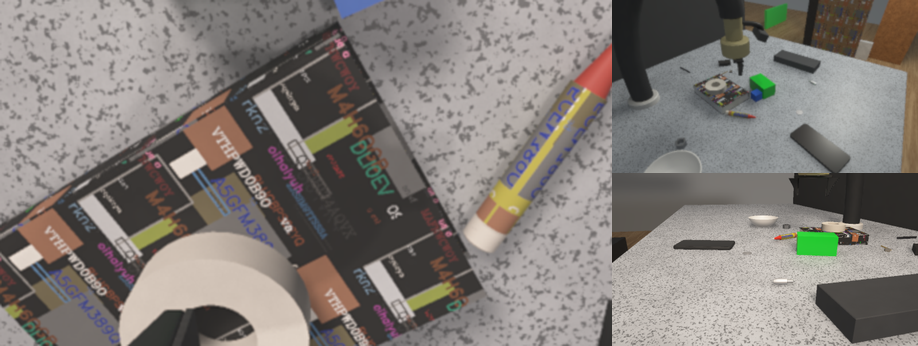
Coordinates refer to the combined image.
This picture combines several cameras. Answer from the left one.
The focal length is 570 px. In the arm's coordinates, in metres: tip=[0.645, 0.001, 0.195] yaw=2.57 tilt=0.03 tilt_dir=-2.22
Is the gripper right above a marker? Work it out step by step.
Marker: pixel (549, 143)
Spot straight below the gripper: (366, 139)
Gap right in the picture ~ 0.069 m
Gap up in the picture ~ -0.010 m
Picture right, in the arm's axes = (cos(yaw), sin(yaw)) = (cos(2.57), sin(2.57)) = (-0.841, 0.541)
Picture up, in the arm's axes = (-sin(yaw), cos(yaw)) = (-0.541, -0.841)
Move = gap right * picture right + gap up * picture up = 0.069 * (-0.841, 0.541) + (-0.010) * (-0.541, -0.841) = (-0.053, 0.046) m
New position = tip + move = (0.645, 0.001) + (-0.053, 0.046) = (0.592, 0.047) m
Length of the move = sqrt((-0.053)**2 + 0.046**2) = 0.070 m
Lined up (within 0.02 m)? 0.070 >= 0.02, so no
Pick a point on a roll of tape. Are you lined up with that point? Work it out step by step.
Roll of tape: pixel (242, 288)
Spot straight below the gripper: (366, 139)
Gap right in the picture ~ -0.045 m
Gap up in the picture ~ -0.048 m
Picture right, in the arm's axes = (cos(yaw), sin(yaw)) = (cos(2.57), sin(2.57)) = (-0.841, 0.541)
Picture up, in the arm's axes = (-sin(yaw), cos(yaw)) = (-0.541, -0.841)
Move = gap right * picture right + gap up * picture up = -0.045 * (-0.841, 0.541) + (-0.048) * (-0.541, -0.841) = (0.064, 0.016) m
New position = tip + move = (0.645, 0.001) + (0.064, 0.016) = (0.709, 0.017) m
Length of the move = sqrt(0.064**2 + 0.016**2) = 0.066 m
Lined up (within 0.02 m)? 0.066 >= 0.02, so no
